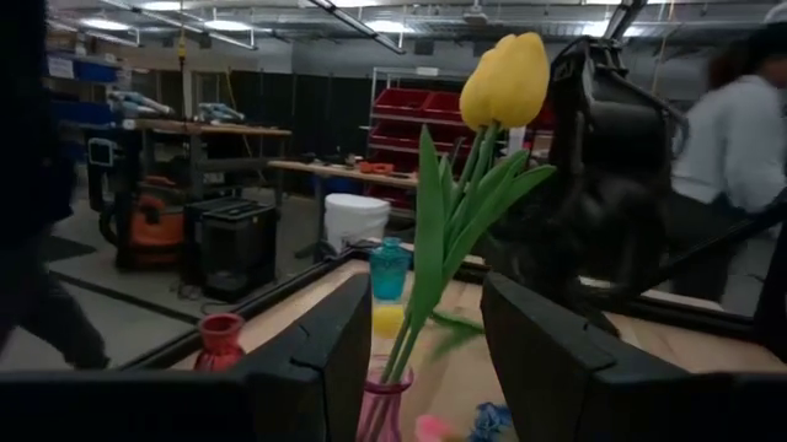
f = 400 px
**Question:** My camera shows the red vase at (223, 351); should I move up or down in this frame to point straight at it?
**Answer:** Down.

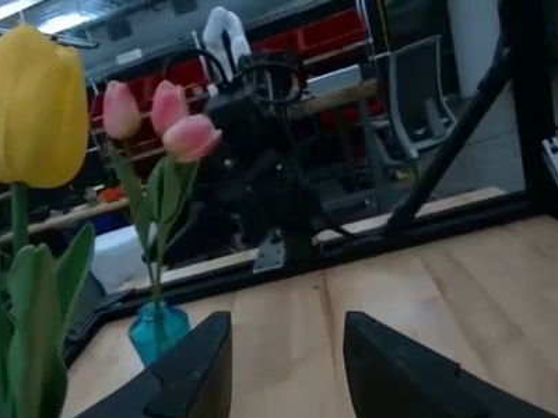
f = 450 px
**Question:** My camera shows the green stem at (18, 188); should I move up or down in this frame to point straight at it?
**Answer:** Up.

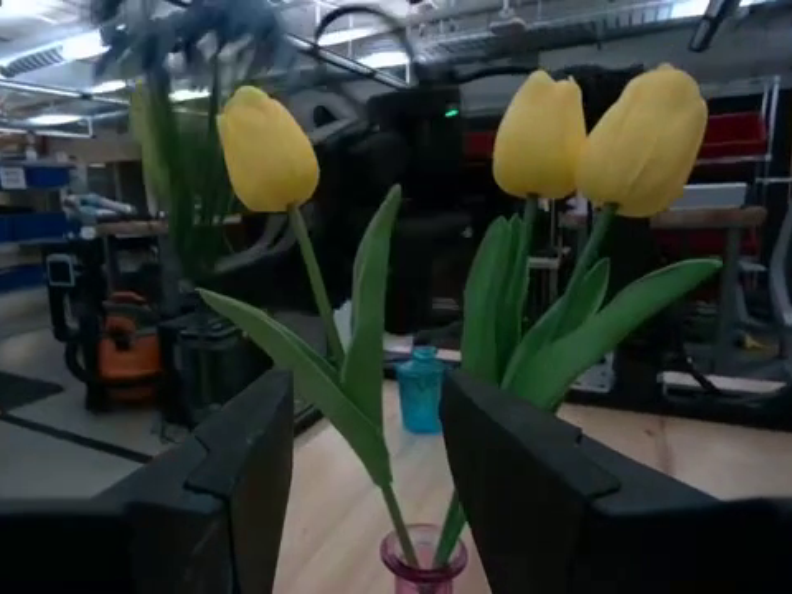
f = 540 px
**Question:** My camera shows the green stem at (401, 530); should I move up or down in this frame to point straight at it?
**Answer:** Down.

